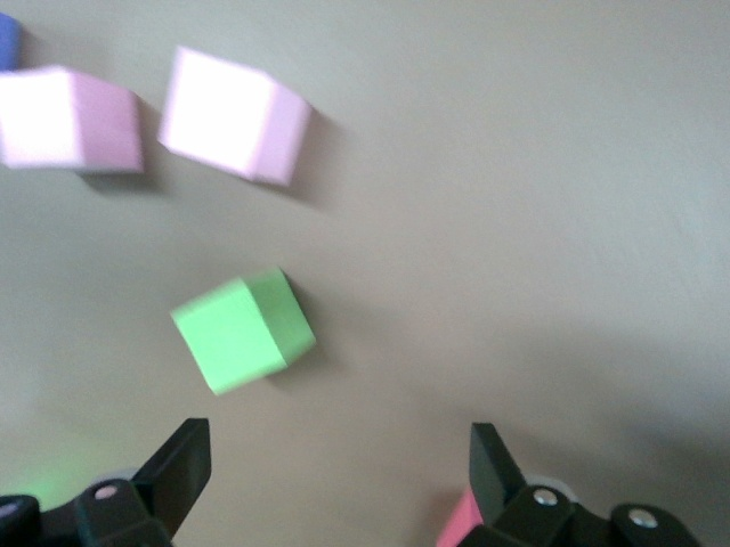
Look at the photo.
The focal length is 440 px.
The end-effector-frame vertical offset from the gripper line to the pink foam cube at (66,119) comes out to 6.1 inches up.
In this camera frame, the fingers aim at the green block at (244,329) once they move up.
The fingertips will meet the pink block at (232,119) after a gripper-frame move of 2.8 inches left, 5.8 inches up and 4.4 inches forward.
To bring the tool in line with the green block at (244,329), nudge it left.
